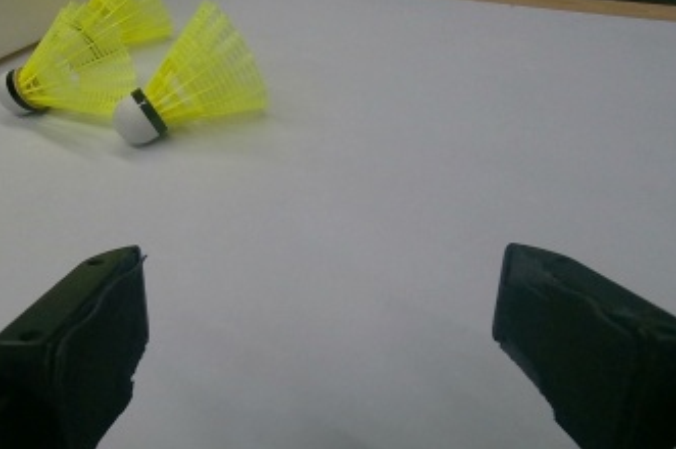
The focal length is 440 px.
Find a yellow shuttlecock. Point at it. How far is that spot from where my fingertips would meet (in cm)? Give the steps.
Where the fingertips would meet: pixel (318, 272), depth ≈ 11.2 cm
Yellow shuttlecock: pixel (78, 74), depth ≈ 25.4 cm
Ahead = object depth − fingertip depth = 25.4 − 11.2 = 14.2 cm
Right of the fingertips ≈ -12.6 cm
Down from the fingertips ≈ -10.4 cm
Distance = √(ahead² + right² + down²) = √(14.2² + (-12.6)² + (-10.4)²) = 21.6 cm
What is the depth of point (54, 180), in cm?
23.3
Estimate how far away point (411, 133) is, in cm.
24.0
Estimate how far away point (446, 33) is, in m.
0.328
